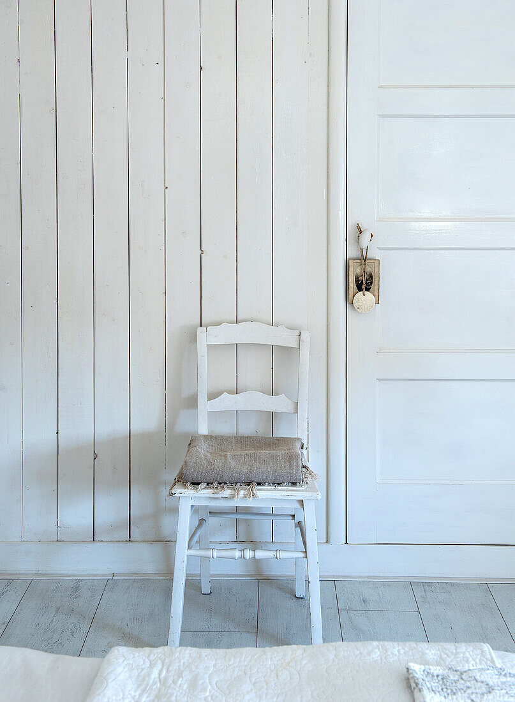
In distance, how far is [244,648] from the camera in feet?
2.63

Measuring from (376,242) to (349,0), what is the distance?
0.80 metres

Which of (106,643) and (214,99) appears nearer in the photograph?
(106,643)

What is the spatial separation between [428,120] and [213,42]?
77 cm

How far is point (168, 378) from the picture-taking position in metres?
2.00

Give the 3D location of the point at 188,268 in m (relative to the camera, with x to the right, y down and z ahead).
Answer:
(-0.24, -0.28, 1.97)

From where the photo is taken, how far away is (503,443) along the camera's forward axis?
200 cm

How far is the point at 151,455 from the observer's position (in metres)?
2.02

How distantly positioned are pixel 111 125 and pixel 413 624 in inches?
73.6

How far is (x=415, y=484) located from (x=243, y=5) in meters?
1.72

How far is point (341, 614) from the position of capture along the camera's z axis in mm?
1784

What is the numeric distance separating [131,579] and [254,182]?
1.43 m

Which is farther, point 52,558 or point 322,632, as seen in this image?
point 52,558

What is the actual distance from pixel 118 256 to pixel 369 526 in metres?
1.28

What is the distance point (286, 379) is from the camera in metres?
1.99

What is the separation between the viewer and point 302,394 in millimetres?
1869

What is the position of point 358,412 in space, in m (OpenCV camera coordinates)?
(0.35, 0.21, 1.99)

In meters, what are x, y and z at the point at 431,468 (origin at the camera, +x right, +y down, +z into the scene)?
(0.61, 0.41, 2.00)

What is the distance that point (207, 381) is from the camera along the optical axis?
1.99m

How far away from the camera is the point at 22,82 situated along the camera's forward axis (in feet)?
6.34
